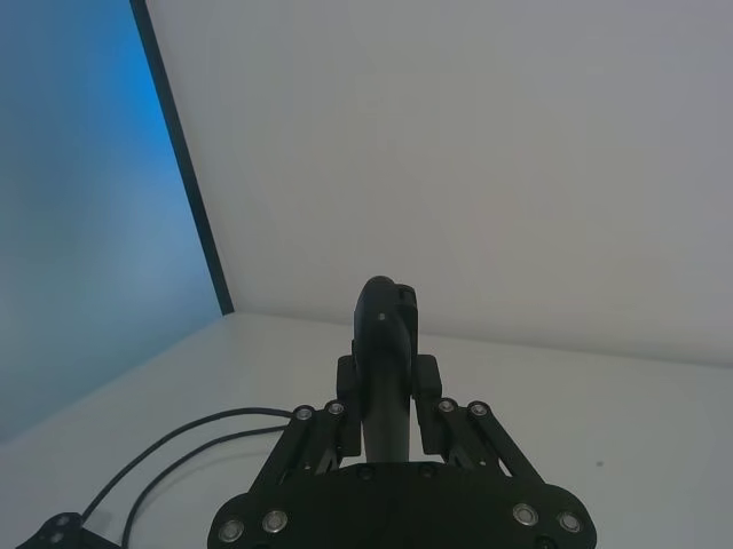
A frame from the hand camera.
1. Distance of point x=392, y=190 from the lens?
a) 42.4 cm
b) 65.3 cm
b) 65.3 cm
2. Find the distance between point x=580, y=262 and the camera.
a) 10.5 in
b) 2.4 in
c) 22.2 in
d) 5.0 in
c) 22.2 in
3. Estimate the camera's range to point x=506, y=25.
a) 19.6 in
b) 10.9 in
a) 19.6 in
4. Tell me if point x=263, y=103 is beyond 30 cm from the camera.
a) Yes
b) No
a) Yes
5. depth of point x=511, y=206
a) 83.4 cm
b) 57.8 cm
b) 57.8 cm
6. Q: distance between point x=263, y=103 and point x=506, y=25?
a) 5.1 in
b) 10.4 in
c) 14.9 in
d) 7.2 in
c) 14.9 in
